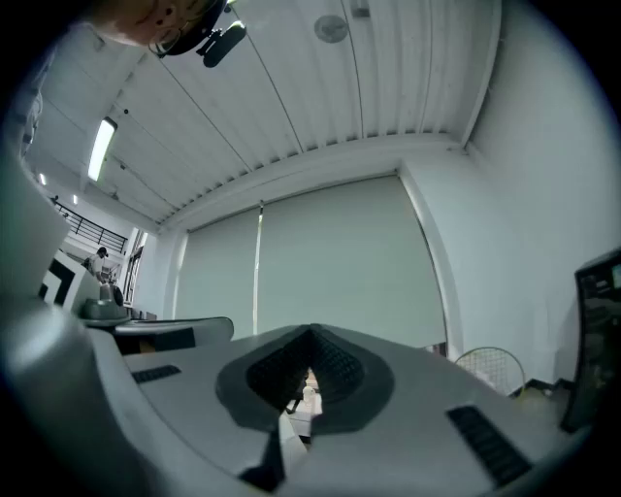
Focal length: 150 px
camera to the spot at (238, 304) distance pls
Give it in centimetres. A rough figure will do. Roughly 146 cm.
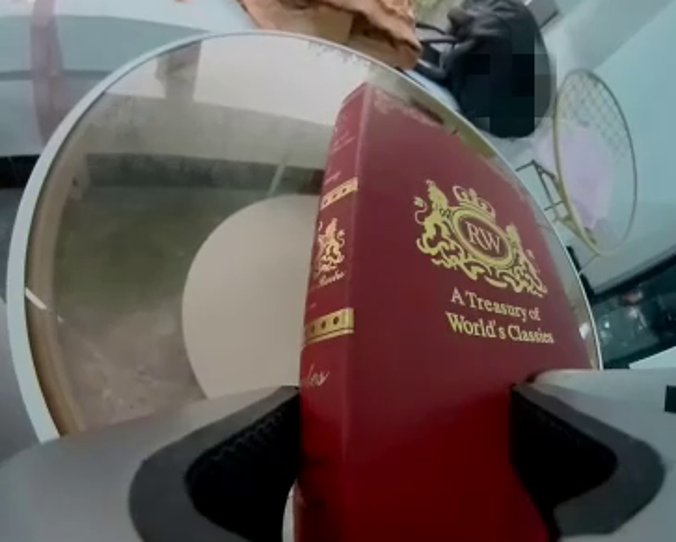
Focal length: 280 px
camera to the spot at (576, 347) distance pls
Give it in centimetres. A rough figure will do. Roughly 13 cm.
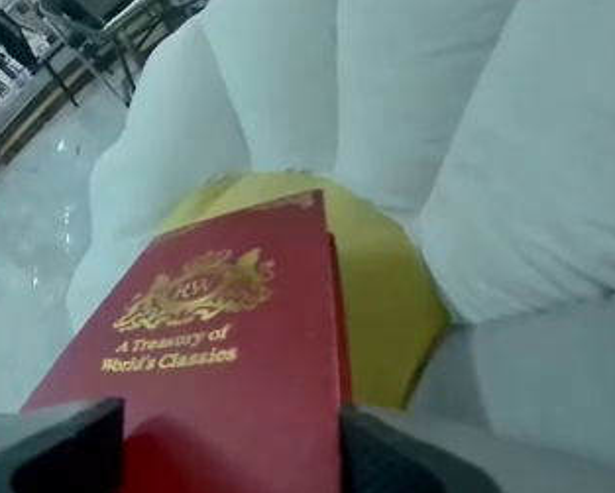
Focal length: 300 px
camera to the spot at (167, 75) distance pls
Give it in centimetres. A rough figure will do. Roughly 39 cm.
